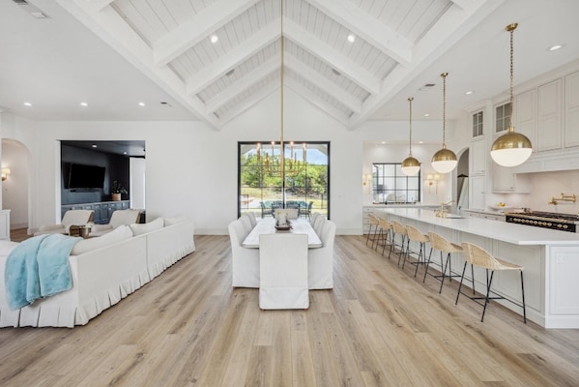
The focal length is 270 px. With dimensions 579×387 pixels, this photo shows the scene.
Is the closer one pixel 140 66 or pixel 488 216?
pixel 140 66

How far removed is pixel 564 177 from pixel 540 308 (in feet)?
10.8

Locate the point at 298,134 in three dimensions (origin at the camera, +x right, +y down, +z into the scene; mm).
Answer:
(228, -1598, 7392)

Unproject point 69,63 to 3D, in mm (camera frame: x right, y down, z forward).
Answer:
(-3090, -1820, 3690)

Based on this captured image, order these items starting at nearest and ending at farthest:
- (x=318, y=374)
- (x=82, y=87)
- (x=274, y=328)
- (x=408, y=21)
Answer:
(x=318, y=374) < (x=274, y=328) < (x=408, y=21) < (x=82, y=87)

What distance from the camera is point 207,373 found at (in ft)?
6.16

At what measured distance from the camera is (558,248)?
2.51 metres

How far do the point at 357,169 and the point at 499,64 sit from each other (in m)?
3.92

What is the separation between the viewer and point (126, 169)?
35.3 feet

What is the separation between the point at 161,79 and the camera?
4109mm

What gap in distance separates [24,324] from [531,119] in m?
7.41

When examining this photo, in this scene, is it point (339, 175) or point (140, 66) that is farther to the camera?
point (339, 175)

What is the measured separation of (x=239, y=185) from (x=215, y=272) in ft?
11.6

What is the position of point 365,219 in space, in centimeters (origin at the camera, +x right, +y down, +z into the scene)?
(208, 70, 748)

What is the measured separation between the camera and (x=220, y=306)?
9.78 feet

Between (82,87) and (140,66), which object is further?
(82,87)

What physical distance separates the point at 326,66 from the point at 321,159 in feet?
8.69

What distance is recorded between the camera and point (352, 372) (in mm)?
1916

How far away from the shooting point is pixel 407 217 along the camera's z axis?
4.86 metres

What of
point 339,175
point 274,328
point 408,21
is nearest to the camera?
point 274,328

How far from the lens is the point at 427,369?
6.43 ft

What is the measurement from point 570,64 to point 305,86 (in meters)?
4.84

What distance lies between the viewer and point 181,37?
12.3 ft
